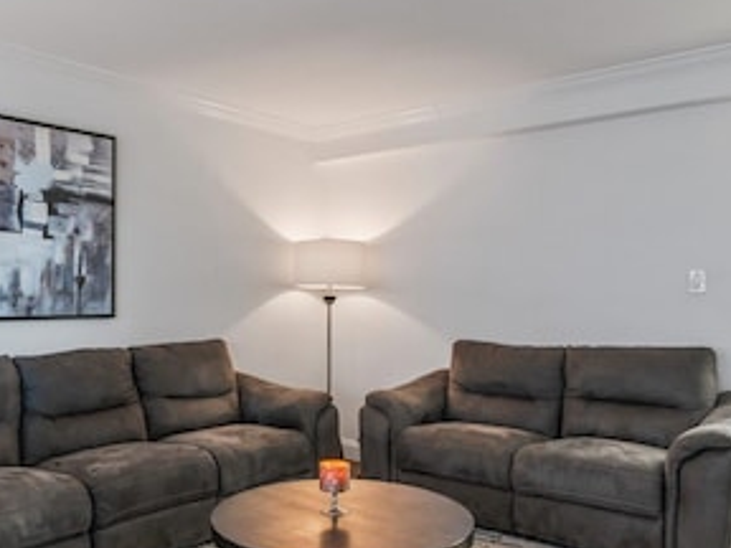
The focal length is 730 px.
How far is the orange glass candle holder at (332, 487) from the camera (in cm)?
264.3
